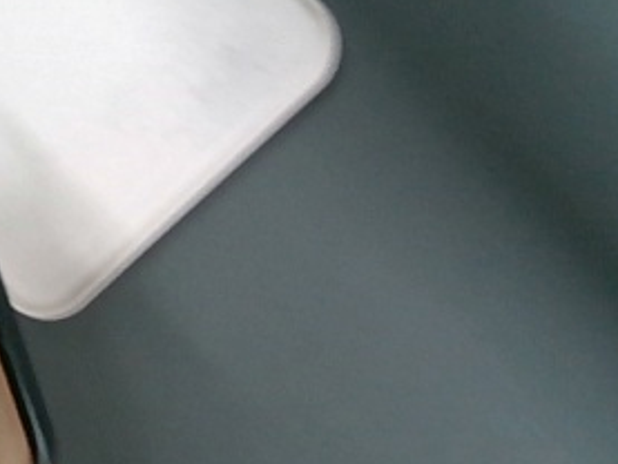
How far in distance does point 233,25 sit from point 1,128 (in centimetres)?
15.9

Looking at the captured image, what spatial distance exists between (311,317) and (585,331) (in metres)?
0.175

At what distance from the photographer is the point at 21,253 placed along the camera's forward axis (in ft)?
1.759

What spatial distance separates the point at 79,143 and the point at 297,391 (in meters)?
0.212

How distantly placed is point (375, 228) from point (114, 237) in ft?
0.544

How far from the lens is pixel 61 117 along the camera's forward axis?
0.532 m

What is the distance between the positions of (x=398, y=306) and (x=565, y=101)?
164 mm

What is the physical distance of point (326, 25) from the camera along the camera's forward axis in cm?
53.5

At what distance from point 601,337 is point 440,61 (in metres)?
0.204

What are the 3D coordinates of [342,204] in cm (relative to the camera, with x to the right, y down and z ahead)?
(2.0, -1.7, 54.9)

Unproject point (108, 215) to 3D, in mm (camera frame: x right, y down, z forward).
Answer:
(-128, -11, 539)

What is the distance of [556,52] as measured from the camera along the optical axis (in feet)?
1.804

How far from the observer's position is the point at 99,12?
0.528 meters

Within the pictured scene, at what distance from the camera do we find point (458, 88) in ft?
1.797

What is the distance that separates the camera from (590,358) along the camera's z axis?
0.568m

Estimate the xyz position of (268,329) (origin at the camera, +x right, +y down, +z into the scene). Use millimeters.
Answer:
(-26, 63, 553)

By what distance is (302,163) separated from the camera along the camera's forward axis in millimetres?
545

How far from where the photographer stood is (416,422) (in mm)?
564
